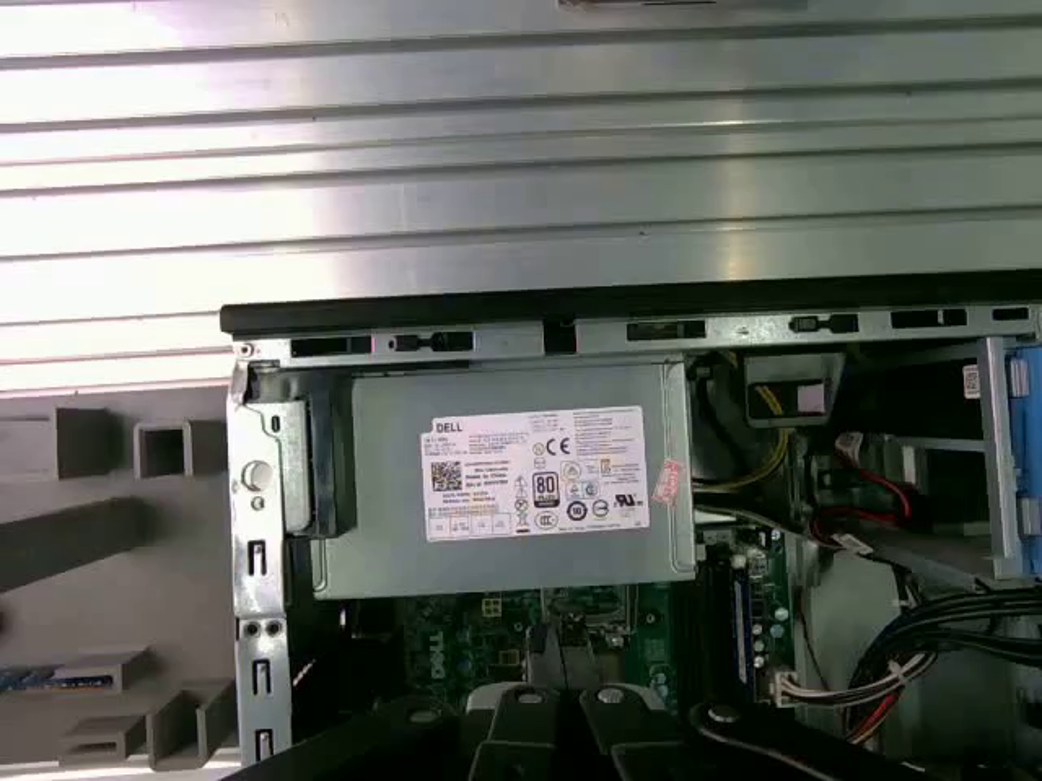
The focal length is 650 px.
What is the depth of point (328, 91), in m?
0.386
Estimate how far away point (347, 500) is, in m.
0.217
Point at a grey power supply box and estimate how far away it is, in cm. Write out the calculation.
Pixel: (505, 475)
Opposite edges: (357, 484), (688, 466)
Apparent size = sqrt((688 - 357)**2 + (484 - 466)**2) = 331 px
Actual size ~ 11.5 cm
Depth = focal length * actual size / apparent size = 650 * 11.5 / 331 = 22.6 cm
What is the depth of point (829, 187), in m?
0.392
